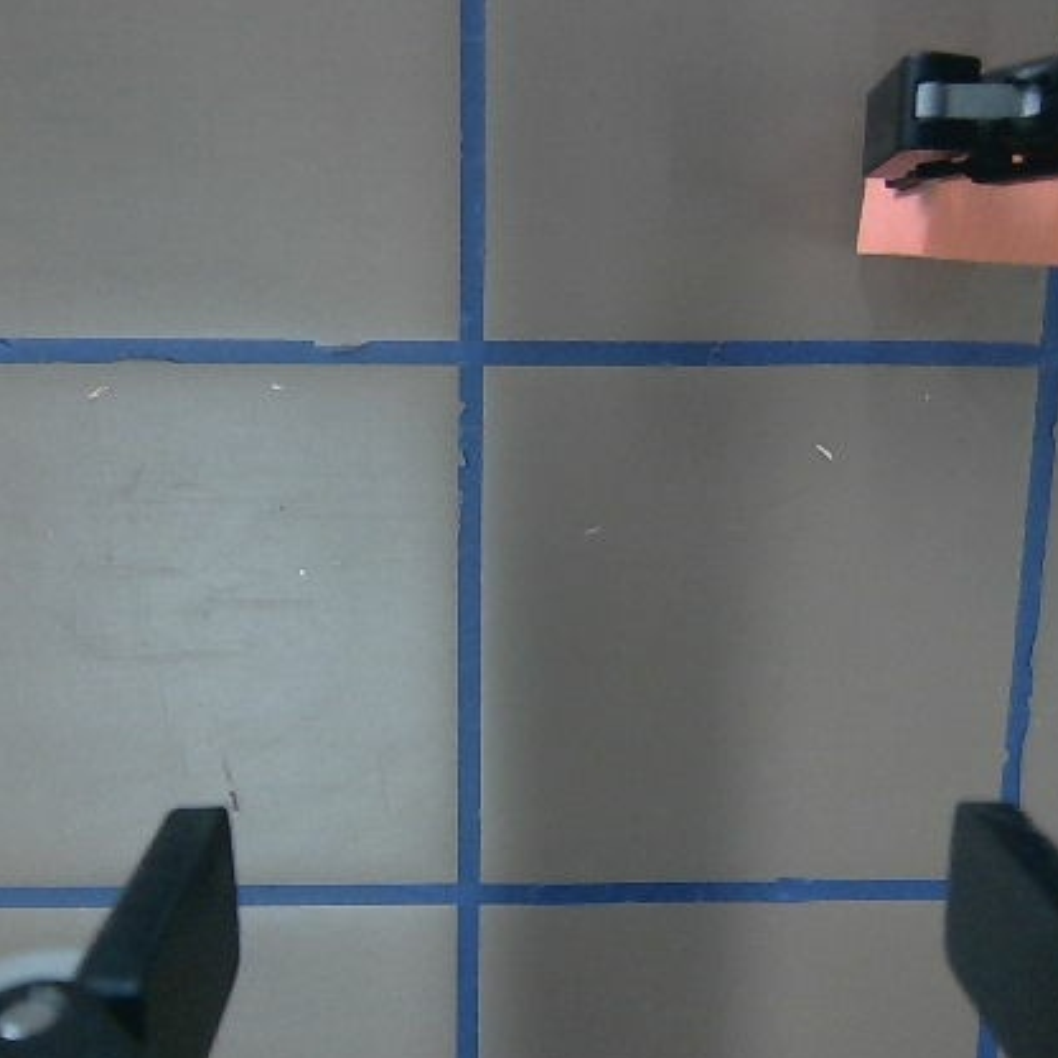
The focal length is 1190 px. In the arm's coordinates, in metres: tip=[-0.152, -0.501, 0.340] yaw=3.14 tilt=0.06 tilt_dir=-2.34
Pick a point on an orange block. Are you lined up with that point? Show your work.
Orange block: pixel (944, 219)
Where the gripper would land: (514, 501)
Error right in the picture: about 0.160 m
Error up in the picture: about 0.108 m
Picture right, in the arm's axes = (cos(yaw), sin(yaw)) = (cos(3.14), sin(3.14)) = (-1.000, 0.002)
Picture up, in the arm's axes = (-sin(yaw), cos(yaw)) = (-0.002, -1.000)
Move = error right * picture right + error up * picture up = 0.160 * (-1.000, 0.002) + 0.108 * (-0.002, -1.000) = (-0.160, -0.108) m
Goal = tip + move = (-0.152, -0.501) + (-0.160, -0.108) = (-0.312, -0.609) m
Length of the move = sqrt((-0.160)^2 + (-0.108)^2) = 0.193 m
Lined up (within 0.02 m)? 0.193 >= 0.02, so no
